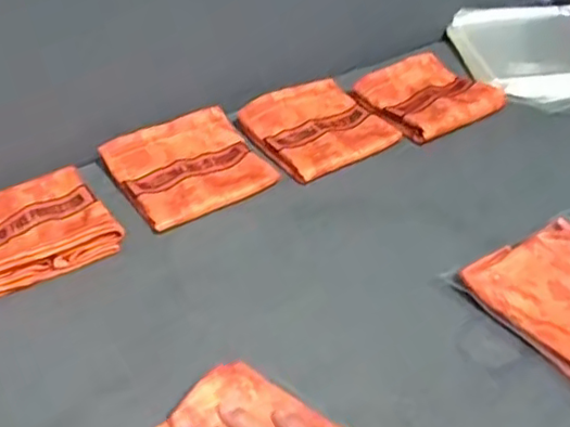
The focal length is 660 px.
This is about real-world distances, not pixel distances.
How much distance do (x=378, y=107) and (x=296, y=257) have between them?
0.236 metres

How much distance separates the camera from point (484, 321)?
475 mm

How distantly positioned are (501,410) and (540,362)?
0.150 ft

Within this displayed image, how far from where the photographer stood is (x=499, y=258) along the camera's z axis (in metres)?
0.511

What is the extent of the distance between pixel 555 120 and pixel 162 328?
1.557 ft

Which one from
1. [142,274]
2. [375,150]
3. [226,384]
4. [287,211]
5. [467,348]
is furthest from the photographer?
[375,150]

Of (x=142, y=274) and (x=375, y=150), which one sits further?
(x=375, y=150)

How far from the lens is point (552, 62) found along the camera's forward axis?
85.4cm

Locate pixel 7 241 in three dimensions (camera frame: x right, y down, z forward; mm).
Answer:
(-226, 22, 541)

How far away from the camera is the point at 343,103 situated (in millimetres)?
703

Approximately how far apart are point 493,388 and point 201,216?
0.274 metres

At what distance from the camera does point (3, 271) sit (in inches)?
19.76

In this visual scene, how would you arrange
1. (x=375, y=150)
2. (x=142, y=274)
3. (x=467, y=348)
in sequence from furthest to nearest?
(x=375, y=150)
(x=142, y=274)
(x=467, y=348)

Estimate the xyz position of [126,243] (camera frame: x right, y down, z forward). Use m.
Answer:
(-0.131, 0.025, 0.551)

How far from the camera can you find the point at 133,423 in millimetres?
433

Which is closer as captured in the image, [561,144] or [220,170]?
[220,170]

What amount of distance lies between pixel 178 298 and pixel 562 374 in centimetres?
27.6

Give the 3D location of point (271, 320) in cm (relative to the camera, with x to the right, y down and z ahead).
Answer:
(-1.0, 7.9, 49.0)

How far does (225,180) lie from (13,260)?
19.0cm

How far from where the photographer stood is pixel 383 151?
64.9cm

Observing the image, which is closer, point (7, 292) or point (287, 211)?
point (7, 292)

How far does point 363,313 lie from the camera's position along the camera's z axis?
1.604 ft

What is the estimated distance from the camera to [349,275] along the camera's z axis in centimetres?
51.7
